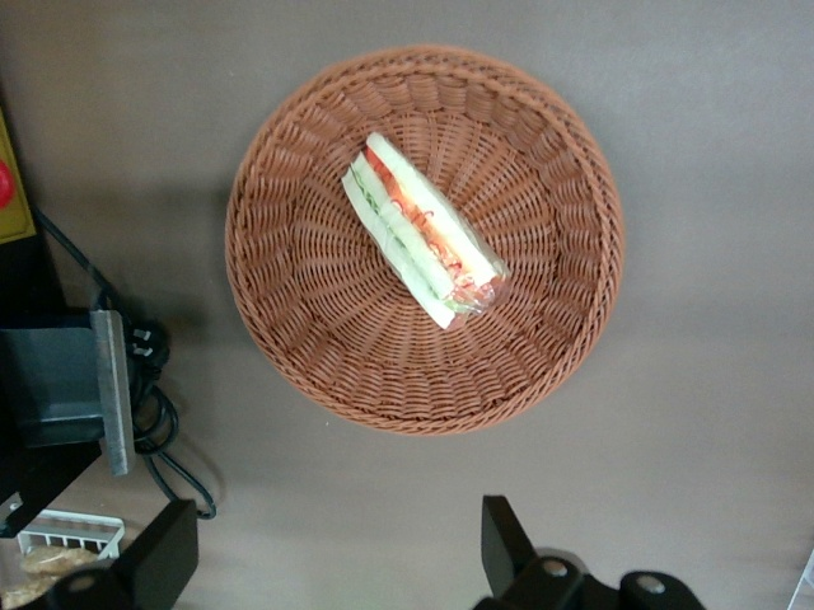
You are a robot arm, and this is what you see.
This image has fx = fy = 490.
Can you estimate how far the sandwich at (x=422, y=235) is from the round reddish-brown wicker basket at (x=293, y=318)? Answer: 161 millimeters
distance from camera to the sandwich? Answer: 307 millimeters
Tell me how wide the round reddish-brown wicker basket is. Answer: 289 millimeters
What's the camera's distance to the round reddish-brown wicker basket? Answer: 416 millimeters
